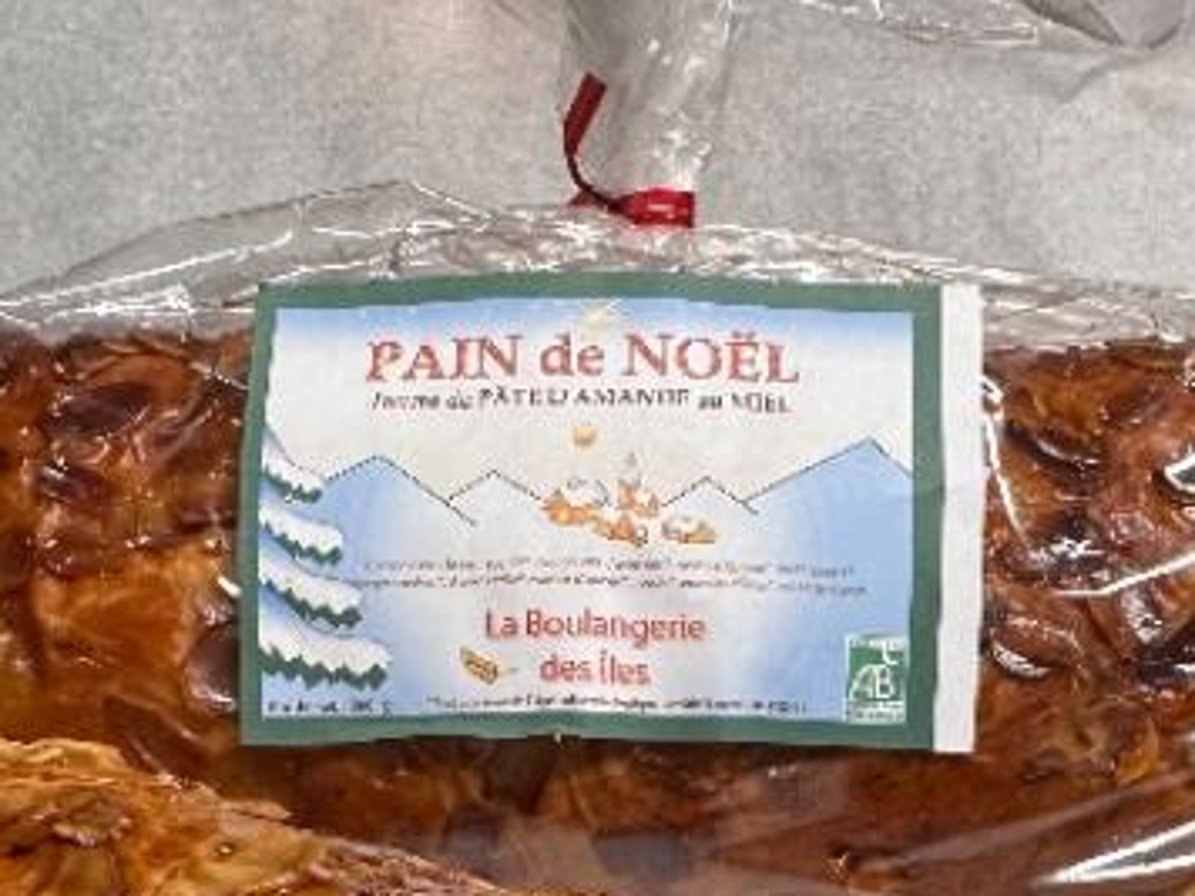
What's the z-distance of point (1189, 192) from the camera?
57.1 centimeters
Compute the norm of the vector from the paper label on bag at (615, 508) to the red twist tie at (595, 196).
7.6 centimeters
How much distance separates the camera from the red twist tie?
51.1 centimeters
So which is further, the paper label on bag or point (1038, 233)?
point (1038, 233)
